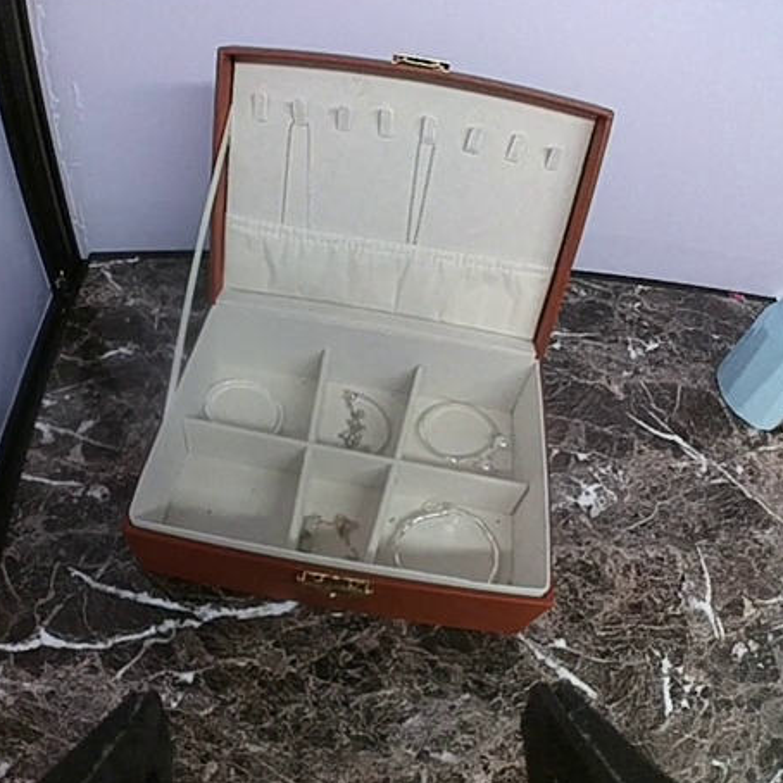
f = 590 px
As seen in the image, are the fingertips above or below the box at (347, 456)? In the image, the fingertips are below the box at (347, 456).
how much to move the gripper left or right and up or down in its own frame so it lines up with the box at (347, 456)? The sideways and vertical offset from the gripper's axis to the box at (347, 456) is 0.4 cm right and 8.4 cm down.
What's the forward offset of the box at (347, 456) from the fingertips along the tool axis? The forward offset of the box at (347, 456) from the gripper's fingertips along the tool axis is 25.1 cm.
